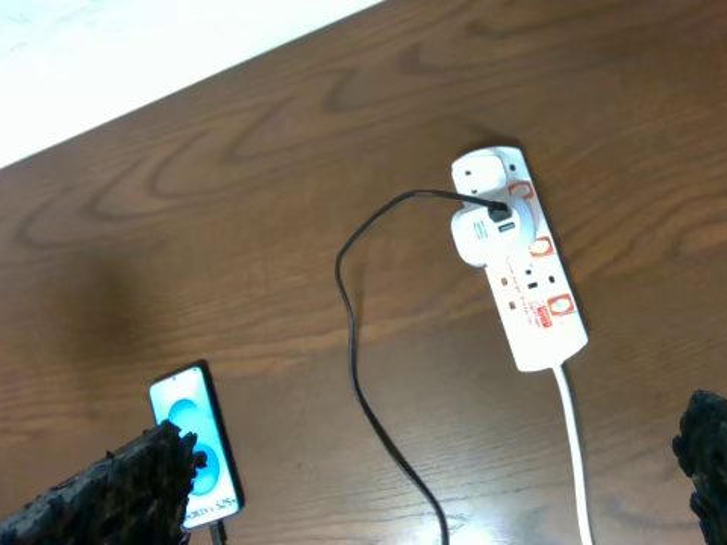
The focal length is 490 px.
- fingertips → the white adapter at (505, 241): 332 millimeters.
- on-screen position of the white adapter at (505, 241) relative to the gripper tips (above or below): Above.
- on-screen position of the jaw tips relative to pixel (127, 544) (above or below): Above.
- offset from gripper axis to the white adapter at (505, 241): Right 73 millimeters, then down 78 millimeters.
